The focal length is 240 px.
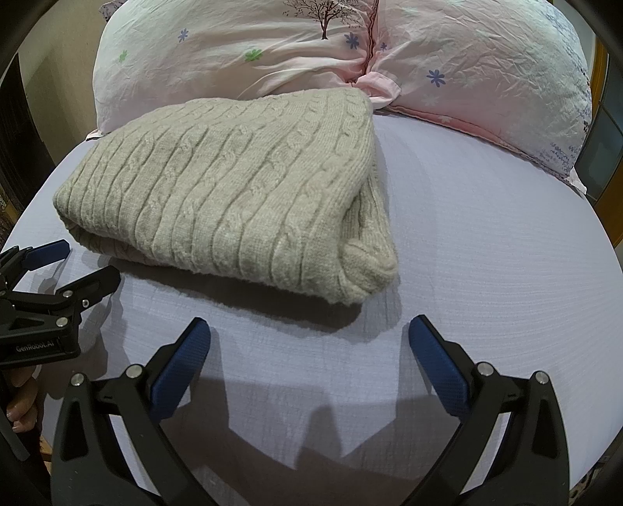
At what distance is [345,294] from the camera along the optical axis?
86 millimetres

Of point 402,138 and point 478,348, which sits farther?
point 402,138

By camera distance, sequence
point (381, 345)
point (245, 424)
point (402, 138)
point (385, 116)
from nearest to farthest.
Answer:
point (245, 424) → point (381, 345) → point (402, 138) → point (385, 116)

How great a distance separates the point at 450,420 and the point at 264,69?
368mm

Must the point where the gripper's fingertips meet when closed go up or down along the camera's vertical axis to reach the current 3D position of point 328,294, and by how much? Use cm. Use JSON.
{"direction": "up", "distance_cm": 2.2}

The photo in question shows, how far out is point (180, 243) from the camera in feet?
0.299

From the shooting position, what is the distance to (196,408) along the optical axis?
0.272 ft

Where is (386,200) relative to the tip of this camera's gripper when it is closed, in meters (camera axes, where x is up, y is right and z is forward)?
(0.074, 0.050, 0.027)

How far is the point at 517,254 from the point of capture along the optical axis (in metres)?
0.128

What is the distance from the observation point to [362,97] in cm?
13.8

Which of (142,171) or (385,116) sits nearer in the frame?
(142,171)

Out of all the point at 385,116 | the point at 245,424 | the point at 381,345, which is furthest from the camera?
the point at 385,116

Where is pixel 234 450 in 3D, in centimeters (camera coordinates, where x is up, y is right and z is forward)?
(-8.4, -3.3, 7.3)

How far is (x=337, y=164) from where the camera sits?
0.098 m

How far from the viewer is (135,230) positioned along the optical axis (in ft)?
0.310

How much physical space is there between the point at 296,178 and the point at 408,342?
0.297 ft

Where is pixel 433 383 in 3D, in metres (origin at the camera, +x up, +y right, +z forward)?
(-0.051, 0.049, 0.077)

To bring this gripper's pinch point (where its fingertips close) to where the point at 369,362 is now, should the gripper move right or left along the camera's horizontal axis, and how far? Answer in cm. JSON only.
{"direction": "right", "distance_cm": 2.5}

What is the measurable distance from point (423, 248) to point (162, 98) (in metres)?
0.382

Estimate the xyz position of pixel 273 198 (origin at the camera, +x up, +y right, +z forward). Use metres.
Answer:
(0.022, -0.015, 0.090)

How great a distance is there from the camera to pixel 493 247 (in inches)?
5.16

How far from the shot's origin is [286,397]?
0.089 metres

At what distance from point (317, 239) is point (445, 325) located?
8.2 centimetres

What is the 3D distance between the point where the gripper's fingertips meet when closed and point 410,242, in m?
0.073

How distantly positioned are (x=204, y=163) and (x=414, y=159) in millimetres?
173

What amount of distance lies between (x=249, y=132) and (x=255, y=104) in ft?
0.206

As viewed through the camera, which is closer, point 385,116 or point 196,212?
point 196,212
